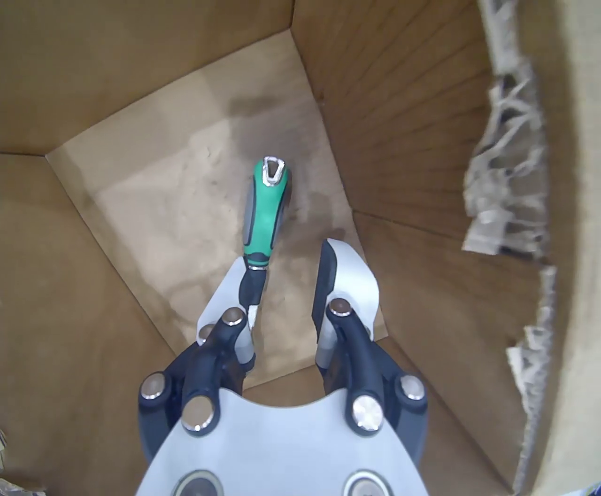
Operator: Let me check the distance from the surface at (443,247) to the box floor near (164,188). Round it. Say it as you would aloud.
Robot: eight inches
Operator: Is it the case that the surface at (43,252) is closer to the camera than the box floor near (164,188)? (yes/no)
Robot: yes
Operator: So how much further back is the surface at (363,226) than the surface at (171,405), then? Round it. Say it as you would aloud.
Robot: five inches
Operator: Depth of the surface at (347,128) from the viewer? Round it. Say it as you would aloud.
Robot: five inches
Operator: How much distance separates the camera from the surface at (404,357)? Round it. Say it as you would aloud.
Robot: eight inches
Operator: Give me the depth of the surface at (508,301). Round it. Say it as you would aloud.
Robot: three inches
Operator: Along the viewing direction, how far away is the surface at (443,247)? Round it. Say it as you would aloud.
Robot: four inches
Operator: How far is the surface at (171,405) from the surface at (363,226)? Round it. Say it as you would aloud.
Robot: six inches
